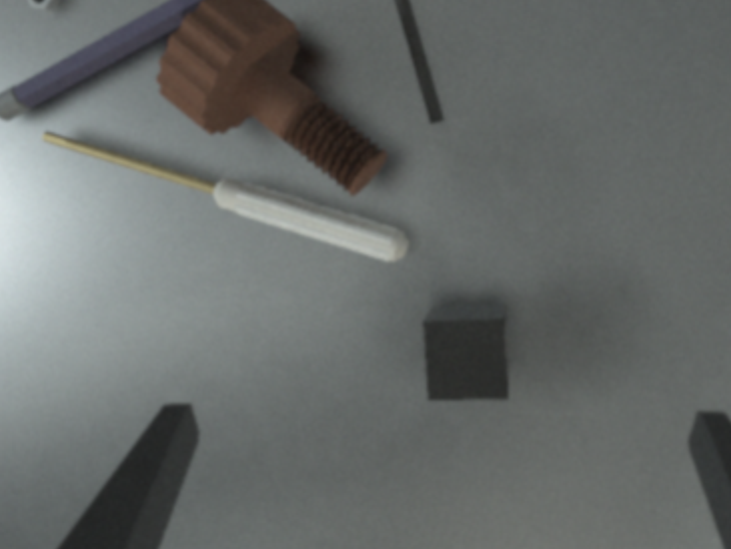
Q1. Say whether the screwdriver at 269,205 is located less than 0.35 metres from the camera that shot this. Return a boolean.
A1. True

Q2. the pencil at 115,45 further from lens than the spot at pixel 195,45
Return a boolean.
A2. True

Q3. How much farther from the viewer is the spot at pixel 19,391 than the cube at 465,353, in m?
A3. 0.071 metres.

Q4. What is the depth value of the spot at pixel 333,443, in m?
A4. 0.265 metres.

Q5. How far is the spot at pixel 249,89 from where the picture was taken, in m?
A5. 0.218 metres.

